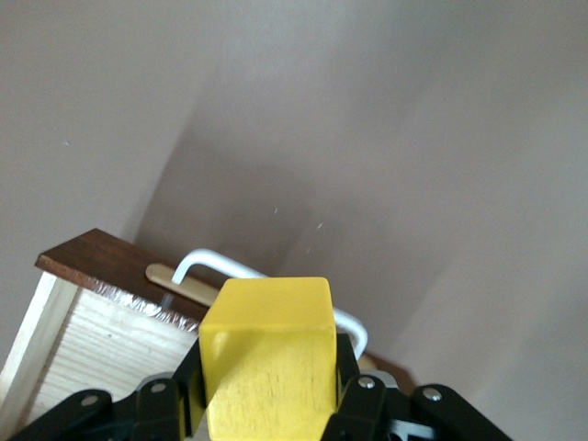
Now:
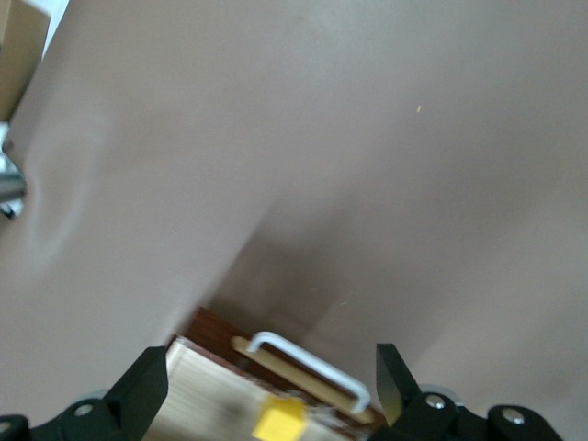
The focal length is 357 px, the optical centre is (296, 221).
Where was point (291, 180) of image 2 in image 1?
[228, 46]
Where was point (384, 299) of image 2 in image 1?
[374, 215]
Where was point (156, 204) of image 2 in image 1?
[31, 99]
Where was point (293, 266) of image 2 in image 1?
[245, 179]
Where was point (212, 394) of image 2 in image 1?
[133, 365]
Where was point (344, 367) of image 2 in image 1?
hidden
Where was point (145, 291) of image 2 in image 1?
[35, 237]
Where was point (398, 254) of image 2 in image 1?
[388, 148]
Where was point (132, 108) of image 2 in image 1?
out of view
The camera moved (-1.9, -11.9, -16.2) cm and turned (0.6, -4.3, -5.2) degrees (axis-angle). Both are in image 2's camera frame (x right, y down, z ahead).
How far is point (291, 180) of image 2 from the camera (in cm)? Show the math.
In image 1: (228, 46)
Lens distortion: small
Without the rotation = (228, 46) rotated by (-0.6, 4.3, 5.2) degrees = (271, 48)
Shift in y = 48 - 180 = -132 px
Pixels from centre = 48 - 221 = -173 px
Depth = (focal length × move down - pixels from centre × move ahead) / shift = (357 × (-11.9) - (-173) × (-16.2)) / (-132) = (-4248.3 - 2802.6) / (-132) = -7050.9 / (-132) = 53.4 cm
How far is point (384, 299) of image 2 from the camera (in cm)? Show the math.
In image 1: (374, 215)
Lens distortion: small
Without the rotation = (374, 215) rotated by (-0.6, 4.3, 5.2) degrees = (403, 227)
Shift in y = 227 - 299 = -72 px
Pixels from centre = 227 - 221 = 6 px
Depth = (focal length × move down - pixels from centre × move ahead) / shift = (357 × (-11.9) - 6 × (-16.2)) / (-72) = (-4248.3 - (-97.2)) / (-72) = -4151.1 / (-72) = 57.7 cm
